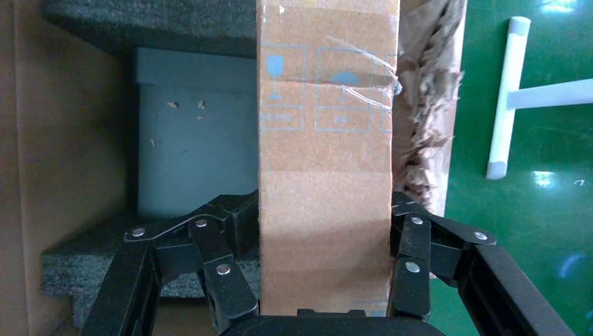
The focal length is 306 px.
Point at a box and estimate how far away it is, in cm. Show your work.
Pixel: (325, 139)
Opposite edges: (260, 157), (389, 157)
Apparent size = 389 - 260 = 129 px
True size: about 5.0 cm
Depth = focal length * true size / apparent size = 306 * 5.0 / 129 = 11.9 cm
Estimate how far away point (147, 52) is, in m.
0.33
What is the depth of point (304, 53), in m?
0.11
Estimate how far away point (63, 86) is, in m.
0.29
